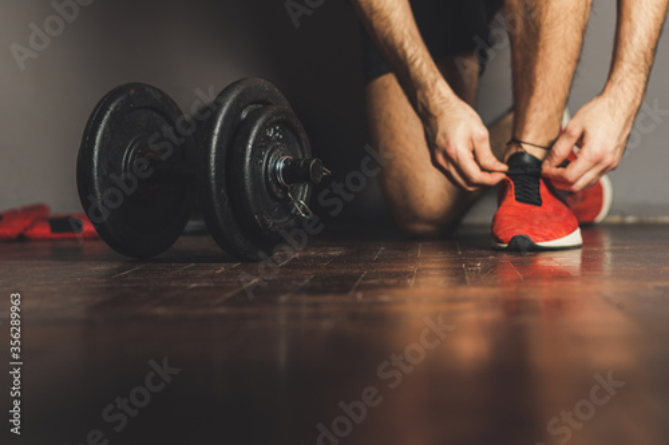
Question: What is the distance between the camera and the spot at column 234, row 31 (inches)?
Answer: ~66 inches.

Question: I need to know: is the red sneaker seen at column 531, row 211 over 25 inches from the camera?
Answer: Yes.

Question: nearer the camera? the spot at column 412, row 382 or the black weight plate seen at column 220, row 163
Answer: The spot at column 412, row 382.

